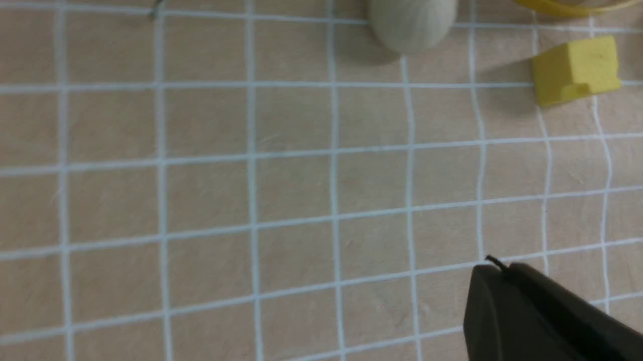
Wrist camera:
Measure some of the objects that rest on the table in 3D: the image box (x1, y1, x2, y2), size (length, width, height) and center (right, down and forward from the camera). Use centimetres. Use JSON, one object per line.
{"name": "yellow cube", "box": [532, 36, 621, 106], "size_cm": [4.1, 3.5, 3.5], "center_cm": [16.3, -7.0, 29.8]}

